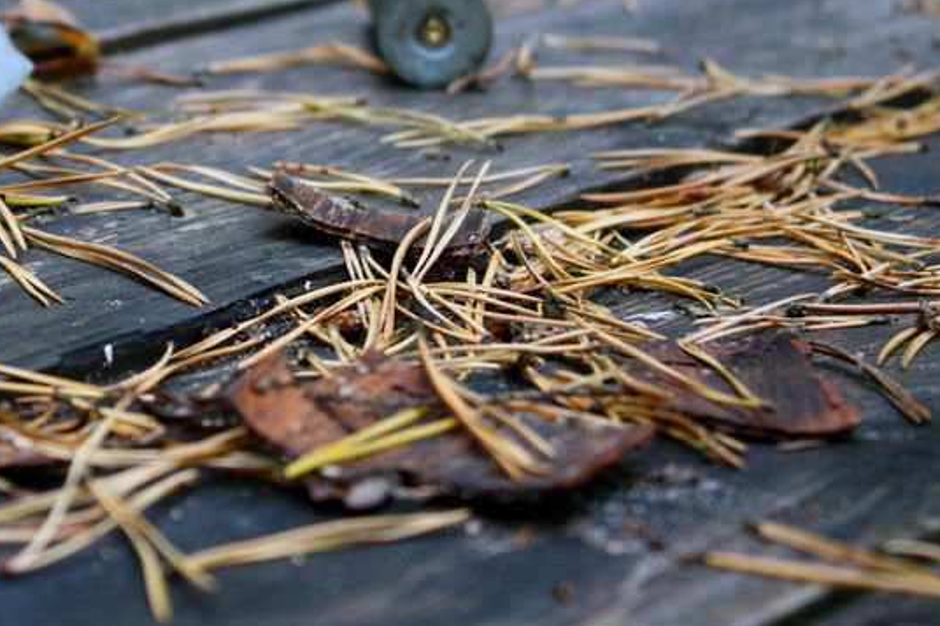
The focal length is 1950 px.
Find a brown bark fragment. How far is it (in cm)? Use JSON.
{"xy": [367, 220], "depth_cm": 31.0}
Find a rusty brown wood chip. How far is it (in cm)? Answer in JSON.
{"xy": [414, 460], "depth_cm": 25.8}
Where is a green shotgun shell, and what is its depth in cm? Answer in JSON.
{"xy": [425, 11], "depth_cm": 37.3}
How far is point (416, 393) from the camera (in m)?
0.270
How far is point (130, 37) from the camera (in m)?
0.409
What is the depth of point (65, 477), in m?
0.260
